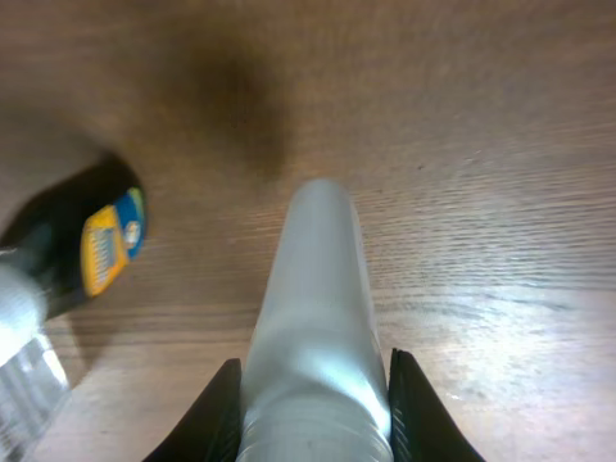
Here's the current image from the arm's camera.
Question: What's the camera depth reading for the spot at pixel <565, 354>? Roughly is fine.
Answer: 253 mm.

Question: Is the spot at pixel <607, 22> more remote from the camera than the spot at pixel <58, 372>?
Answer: Nope.

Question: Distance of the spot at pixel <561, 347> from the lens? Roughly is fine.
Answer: 251 mm.

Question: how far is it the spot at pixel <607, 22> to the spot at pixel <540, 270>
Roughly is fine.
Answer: 121 mm.

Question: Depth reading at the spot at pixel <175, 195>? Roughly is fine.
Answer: 217 mm.

